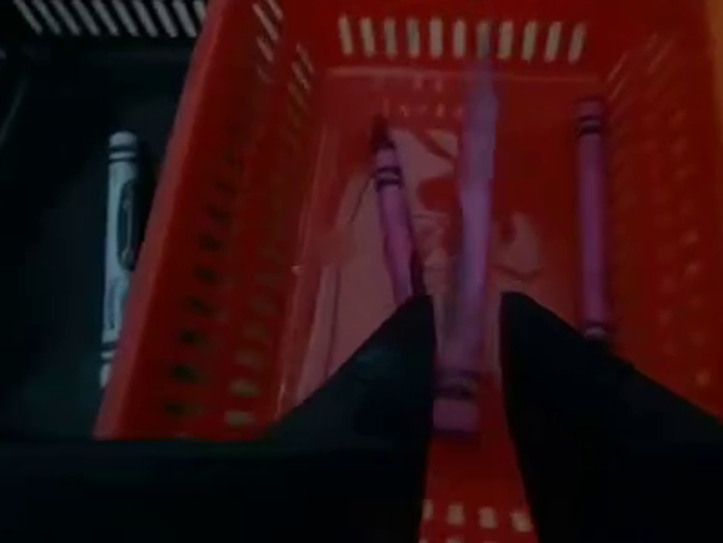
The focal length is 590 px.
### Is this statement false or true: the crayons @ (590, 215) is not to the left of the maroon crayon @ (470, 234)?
true

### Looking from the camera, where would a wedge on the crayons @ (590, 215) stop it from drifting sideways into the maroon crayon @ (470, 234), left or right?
left

